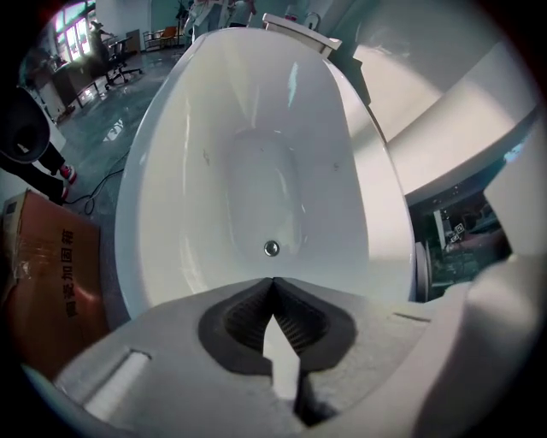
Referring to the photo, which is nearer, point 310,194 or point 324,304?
point 324,304

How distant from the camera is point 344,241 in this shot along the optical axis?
467mm

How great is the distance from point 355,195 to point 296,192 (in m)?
0.308

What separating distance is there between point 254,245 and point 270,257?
90 millimetres

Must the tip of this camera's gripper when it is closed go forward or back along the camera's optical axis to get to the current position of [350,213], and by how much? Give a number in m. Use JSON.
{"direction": "forward", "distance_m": 0.346}

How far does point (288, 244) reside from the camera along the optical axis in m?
0.583

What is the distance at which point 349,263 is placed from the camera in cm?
44.2

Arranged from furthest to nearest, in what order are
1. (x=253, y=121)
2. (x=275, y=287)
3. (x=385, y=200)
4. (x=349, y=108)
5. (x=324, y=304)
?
(x=253, y=121), (x=349, y=108), (x=385, y=200), (x=275, y=287), (x=324, y=304)

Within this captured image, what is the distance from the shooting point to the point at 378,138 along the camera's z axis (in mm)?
357

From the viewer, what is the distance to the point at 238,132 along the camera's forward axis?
0.635 meters

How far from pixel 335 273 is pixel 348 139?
567 mm

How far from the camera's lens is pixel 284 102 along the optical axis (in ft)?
1.809

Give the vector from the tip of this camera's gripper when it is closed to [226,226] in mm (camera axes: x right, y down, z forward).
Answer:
(-199, -15, 400)

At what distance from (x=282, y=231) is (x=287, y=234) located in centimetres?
2.9

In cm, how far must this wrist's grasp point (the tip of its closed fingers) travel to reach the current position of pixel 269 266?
45.3

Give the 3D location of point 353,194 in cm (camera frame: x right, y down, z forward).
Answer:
(31.0, -8.7, 44.8)

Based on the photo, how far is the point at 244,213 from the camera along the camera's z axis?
0.565 metres

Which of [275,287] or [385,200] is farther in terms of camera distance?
[385,200]

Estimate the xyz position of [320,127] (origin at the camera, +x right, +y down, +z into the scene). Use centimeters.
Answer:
(23.9, -45.0, 55.1)

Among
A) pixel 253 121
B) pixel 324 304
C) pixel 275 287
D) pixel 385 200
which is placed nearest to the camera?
pixel 324 304

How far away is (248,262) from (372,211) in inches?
20.17

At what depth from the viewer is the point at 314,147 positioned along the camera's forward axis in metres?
0.603

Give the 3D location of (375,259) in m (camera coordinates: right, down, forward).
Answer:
(0.356, 0.149, 0.367)

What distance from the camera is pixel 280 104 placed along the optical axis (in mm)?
561

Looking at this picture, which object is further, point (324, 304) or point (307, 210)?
point (307, 210)

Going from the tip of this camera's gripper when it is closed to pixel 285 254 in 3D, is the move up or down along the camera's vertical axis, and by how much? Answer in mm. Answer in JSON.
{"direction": "down", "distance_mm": 117}

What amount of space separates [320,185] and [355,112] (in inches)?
14.71
